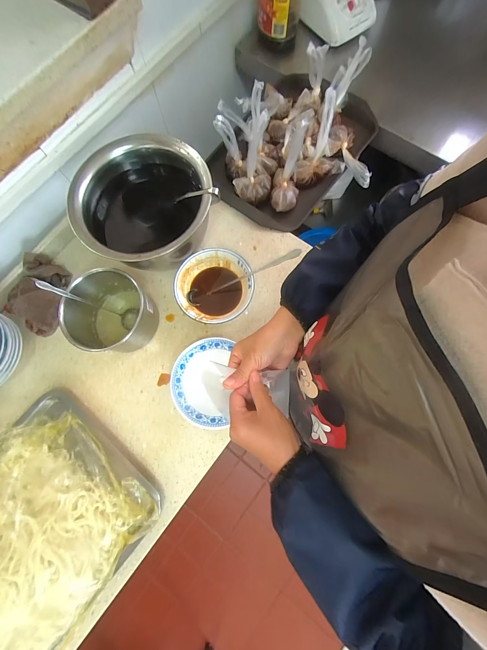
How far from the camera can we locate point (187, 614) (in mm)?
1088

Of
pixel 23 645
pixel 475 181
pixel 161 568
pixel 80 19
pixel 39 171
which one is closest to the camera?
pixel 475 181

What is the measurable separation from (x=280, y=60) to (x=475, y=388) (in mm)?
926

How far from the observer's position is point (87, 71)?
51.7 cm

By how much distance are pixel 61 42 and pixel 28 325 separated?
0.523 metres

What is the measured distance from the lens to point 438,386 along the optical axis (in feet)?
0.541

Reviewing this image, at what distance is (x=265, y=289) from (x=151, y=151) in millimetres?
359

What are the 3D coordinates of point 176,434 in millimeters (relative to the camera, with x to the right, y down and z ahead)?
(-135, 221, 537)

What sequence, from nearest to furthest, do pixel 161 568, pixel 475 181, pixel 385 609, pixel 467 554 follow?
1. pixel 467 554
2. pixel 475 181
3. pixel 385 609
4. pixel 161 568

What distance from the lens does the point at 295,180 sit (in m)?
0.622

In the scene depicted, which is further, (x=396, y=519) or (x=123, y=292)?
(x=123, y=292)

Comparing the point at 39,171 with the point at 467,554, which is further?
the point at 39,171

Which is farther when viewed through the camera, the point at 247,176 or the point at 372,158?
the point at 372,158

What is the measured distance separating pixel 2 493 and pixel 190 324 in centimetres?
45.2

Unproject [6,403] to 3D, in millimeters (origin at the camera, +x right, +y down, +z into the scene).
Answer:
(-507, 169, 572)

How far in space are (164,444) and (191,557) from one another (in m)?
0.911

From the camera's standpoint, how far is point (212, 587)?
1.086 m

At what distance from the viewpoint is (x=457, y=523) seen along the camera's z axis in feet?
0.541

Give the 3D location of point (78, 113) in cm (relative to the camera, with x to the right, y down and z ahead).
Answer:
(-34.2, -43.8, 55.3)

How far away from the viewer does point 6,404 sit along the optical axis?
572 mm

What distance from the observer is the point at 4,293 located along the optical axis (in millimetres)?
592

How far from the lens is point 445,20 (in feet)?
2.681

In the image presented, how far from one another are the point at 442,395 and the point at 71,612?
647 mm
